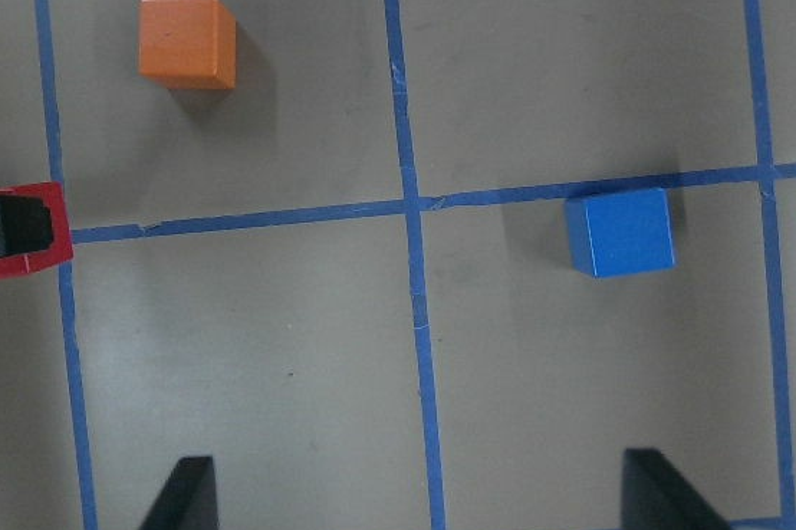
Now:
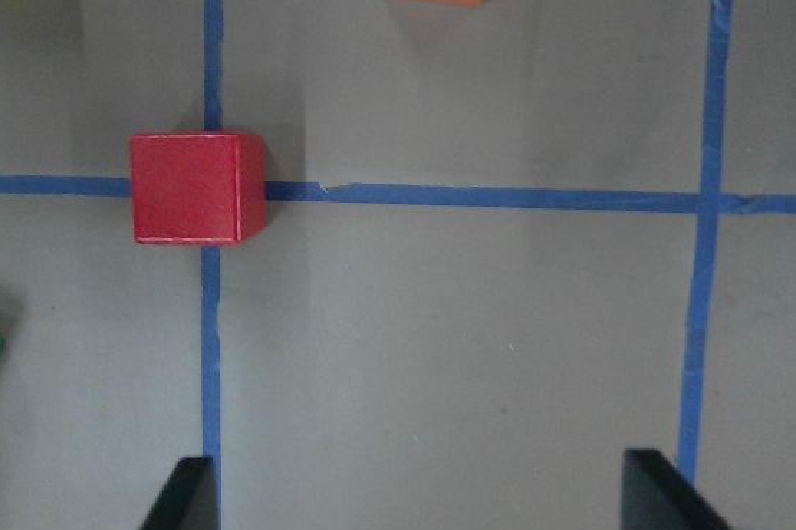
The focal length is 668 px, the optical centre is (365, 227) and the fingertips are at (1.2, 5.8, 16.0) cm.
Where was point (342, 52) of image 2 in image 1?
[143, 130]
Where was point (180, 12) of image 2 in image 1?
[28, 115]
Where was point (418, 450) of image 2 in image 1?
[233, 411]
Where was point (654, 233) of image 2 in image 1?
[377, 231]
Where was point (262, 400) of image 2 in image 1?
[113, 390]
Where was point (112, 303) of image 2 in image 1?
out of view
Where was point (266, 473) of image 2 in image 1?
[122, 447]
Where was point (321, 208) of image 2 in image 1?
[141, 243]
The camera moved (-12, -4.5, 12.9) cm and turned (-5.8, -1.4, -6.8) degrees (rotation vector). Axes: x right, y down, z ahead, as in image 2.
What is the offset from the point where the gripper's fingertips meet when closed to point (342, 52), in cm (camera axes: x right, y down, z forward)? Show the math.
Same point in image 1: (143, 130)
Lens distortion: small
With the camera's turn undone = (143, 130) rotated by (5.8, 1.4, 6.8) degrees = (174, 36)
Parallax in x = 174 - 342 = -168 px
Pixels from centre = 174 - 365 = -191 px
Depth = (focal length * move right - pixels from centre * move ahead) / parallax = (668 * (-12) - (-191) * 12.9) / (-168) = (-8016 - (-2463.9)) / (-168) = -5552.1 / (-168) = 33.0 cm
Right of the camera = (x - centre x) * depth / focal length = (342 - 365) * 33.0 / 668 = -1.1 cm
Down from the camera = (y - centre y) * depth / focal length = (52 - 227) * 33.0 / 668 = -8.6 cm
Offset = (right, down, depth) - fingertips = (-1.1, -8.6, 33.0) - (1.2, 5.8, 16.0) = (-2.3, -14.4, 17.0) cm
Between the fingers? no
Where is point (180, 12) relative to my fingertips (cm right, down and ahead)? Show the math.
Same point in image 1: (28, 115)
Lens distortion: small
With the camera's turn undone = (28, 115) rotated by (5.8, 1.4, 6.8) degrees = (60, 7)
Parallax in x = 60 - 180 = -120 px
Pixels from centre = 60 - 365 = -305 px
Depth = (focal length * move right - pixels from centre * move ahead) / parallax = (668 * (-12) - (-305) * 12.9) / (-120) = (-8016 - (-3934.5)) / (-120) = -4081.5 / (-120) = 34.0 cm
Right of the camera = (x - centre x) * depth / focal length = (180 - 365) * 34.0 / 668 = -9.4 cm
Down from the camera = (y - centre y) * depth / focal length = (12 - 227) * 34.0 / 668 = -10.9 cm
Offset = (right, down, depth) - fingertips = (-9.4, -10.9, 34.0) - (1.2, 5.8, 16.0) = (-10.6, -16.7, 18.0) cm
Between the fingers? no
